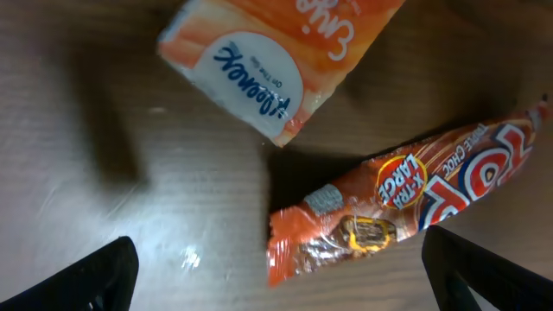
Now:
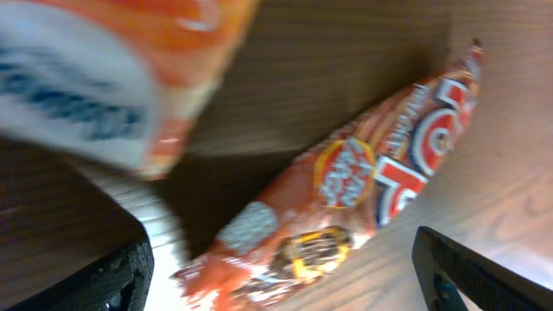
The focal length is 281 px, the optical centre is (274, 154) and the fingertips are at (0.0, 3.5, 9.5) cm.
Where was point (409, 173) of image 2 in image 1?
[456, 194]
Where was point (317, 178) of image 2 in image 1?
[378, 180]
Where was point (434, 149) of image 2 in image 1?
[482, 179]
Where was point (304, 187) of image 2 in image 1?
[367, 183]
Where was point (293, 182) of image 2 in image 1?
[359, 178]
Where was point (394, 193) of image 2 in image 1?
[439, 207]
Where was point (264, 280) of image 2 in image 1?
[326, 241]
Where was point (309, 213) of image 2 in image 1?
[367, 203]
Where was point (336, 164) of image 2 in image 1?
[395, 173]
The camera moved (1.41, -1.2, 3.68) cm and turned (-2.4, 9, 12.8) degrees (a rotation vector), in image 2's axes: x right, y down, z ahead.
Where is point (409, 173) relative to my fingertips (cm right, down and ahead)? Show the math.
Same point in image 1: (456, 194)
Lens distortion: small
Corrected for the turn = (456, 194) rotated by (2.4, -9, -12.8) degrees = (401, 146)
Parallax in y = 146 - 173 = -27 px
Pixels from centre = 146 - 154 = -8 px
Depth = (focal length * move down - pixels from centre * move ahead) / parallax = (281 * (-1.2) - (-8) * 3.68) / (-27) = (-337.2 - (-29.44)) / (-27) = -307.76 / (-27) = 11.4 cm
Right of the camera = (x - centre x) * depth / focal length = (409 - 274) * 11.4 / 281 = 5.5 cm
Down from the camera = (y - centre y) * depth / focal length = (173 - 154) * 11.4 / 281 = 0.8 cm
From the fingertips = (right, down, depth) - fingertips = (5.5, 0.8, 11.4) - (0.0, 3.5, 9.5) = (5.5, -2.7, 1.9) cm
If I closed now, would that point be between the fingertips? no
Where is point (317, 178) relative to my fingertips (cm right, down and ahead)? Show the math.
Same point in image 1: (378, 180)
Lens distortion: small
Corrected for the turn = (378, 180) rotated by (2.4, -9, -12.8) degrees = (332, 150)
Parallax in y = 150 - 178 = -28 px
Pixels from centre = 150 - 154 = -4 px
Depth = (focal length * move down - pixels from centre * move ahead) / parallax = (281 * (-1.2) - (-4) * 3.68) / (-28) = (-337.2 - (-14.72)) / (-28) = -322.48 / (-28) = 11.5 cm
Right of the camera = (x - centre x) * depth / focal length = (317 - 274) * 11.5 / 281 = 1.8 cm
Down from the camera = (y - centre y) * depth / focal length = (178 - 154) * 11.5 / 281 = 1.0 cm
From the fingertips = (right, down, depth) - fingertips = (1.8, 1.0, 11.5) - (0.0, 3.5, 9.5) = (1.8, -2.5, 2.0) cm
If I closed now, would that point be between the fingertips? no
